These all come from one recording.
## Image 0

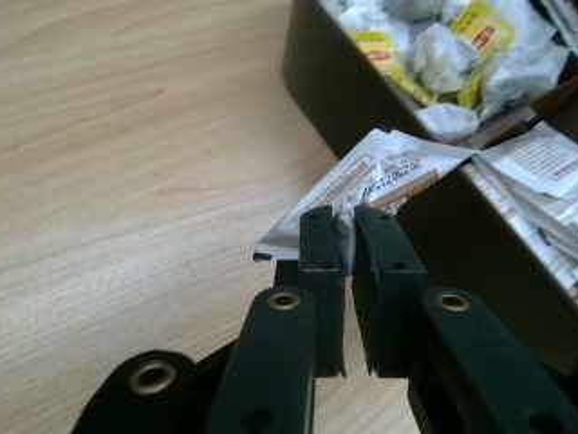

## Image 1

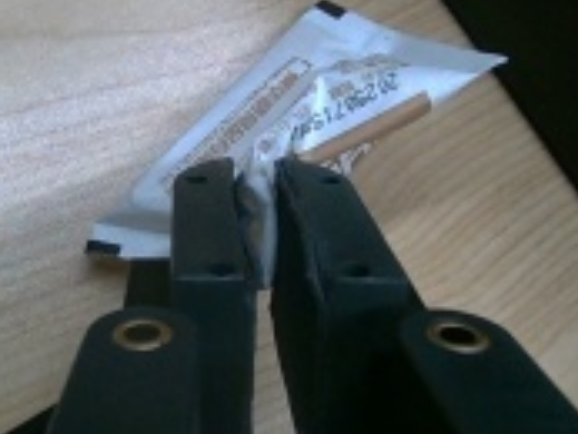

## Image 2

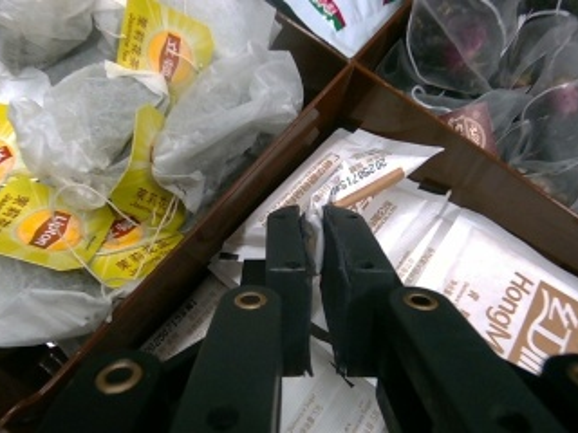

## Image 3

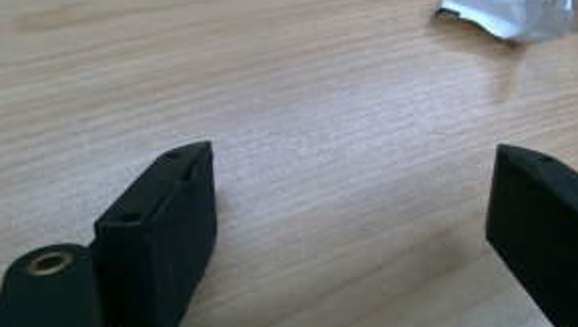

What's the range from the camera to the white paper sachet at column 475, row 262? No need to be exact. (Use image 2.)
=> 12 cm.
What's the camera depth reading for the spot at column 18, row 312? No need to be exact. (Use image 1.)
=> 11 cm.
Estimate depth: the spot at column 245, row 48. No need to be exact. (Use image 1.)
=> 14 cm.
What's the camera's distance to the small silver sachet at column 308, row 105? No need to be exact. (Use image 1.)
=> 11 cm.
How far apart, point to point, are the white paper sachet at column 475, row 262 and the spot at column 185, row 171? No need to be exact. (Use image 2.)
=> 9 cm.
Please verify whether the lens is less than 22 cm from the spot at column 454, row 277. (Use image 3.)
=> Yes.
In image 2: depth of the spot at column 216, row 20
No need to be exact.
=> 12 cm.
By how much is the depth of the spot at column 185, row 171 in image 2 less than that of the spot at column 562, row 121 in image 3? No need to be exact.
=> 2 cm.
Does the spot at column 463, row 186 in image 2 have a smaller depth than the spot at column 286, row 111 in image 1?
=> No.
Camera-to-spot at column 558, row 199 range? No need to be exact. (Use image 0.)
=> 18 cm.
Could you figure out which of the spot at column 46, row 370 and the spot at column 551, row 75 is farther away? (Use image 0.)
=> The spot at column 551, row 75.
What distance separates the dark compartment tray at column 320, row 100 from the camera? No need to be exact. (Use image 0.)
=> 20 cm.
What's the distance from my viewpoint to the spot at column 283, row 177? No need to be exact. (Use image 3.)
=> 11 cm.
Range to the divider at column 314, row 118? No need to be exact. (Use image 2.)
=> 12 cm.
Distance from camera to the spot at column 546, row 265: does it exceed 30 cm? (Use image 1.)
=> No.
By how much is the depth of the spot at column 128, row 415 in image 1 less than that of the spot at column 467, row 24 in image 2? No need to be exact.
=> 7 cm.
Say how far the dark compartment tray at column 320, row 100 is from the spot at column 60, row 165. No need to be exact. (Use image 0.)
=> 13 cm.
